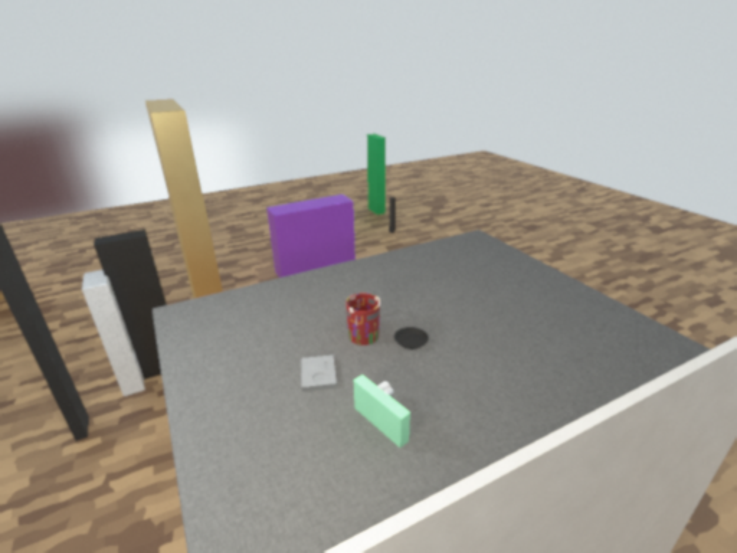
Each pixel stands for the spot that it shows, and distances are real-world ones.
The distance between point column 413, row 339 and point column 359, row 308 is 7 inches.
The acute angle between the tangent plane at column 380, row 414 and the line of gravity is 1°.
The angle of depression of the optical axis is 29°.
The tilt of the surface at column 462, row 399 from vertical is 90°.
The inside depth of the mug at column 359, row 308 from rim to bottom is 4 inches.
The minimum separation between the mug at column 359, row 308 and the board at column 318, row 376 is 3 inches.
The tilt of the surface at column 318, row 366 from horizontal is 2°.
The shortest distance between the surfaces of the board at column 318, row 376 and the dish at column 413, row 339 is 7 inches.
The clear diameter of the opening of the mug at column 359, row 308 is 3 inches.
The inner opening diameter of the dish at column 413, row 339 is 4 inches.
